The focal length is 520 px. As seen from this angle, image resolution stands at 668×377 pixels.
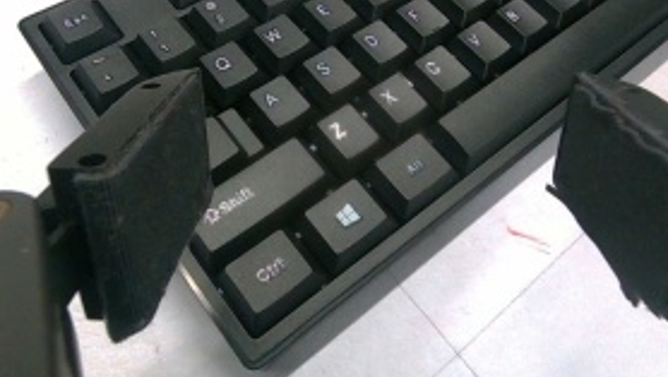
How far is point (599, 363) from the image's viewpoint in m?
0.140

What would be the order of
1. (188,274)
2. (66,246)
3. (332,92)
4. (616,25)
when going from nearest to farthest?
1. (66,246)
2. (188,274)
3. (332,92)
4. (616,25)

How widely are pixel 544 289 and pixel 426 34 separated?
8.4cm

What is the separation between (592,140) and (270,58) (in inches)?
3.78

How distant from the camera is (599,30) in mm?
171

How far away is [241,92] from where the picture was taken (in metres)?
0.151

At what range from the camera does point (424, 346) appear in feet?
0.456

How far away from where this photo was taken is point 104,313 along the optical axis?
0.080 meters

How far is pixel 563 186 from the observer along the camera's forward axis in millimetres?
102

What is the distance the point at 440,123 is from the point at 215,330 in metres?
0.083

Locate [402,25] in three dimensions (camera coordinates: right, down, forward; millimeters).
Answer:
(22, -53, 165)

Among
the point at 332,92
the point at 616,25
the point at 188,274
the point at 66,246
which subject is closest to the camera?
the point at 66,246

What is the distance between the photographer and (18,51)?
174 millimetres

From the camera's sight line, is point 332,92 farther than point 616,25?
No

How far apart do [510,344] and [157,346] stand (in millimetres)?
92

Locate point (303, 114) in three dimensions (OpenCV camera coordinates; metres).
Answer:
(-0.008, -0.021, 0.147)

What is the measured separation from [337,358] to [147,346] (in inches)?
1.90

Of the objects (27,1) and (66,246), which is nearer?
(66,246)

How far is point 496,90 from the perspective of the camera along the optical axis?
0.156 metres

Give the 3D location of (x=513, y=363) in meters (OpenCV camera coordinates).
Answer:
(0.047, 0.046, 0.138)

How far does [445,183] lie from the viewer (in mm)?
143

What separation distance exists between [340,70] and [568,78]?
0.240ft

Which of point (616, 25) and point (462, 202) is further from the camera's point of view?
point (616, 25)
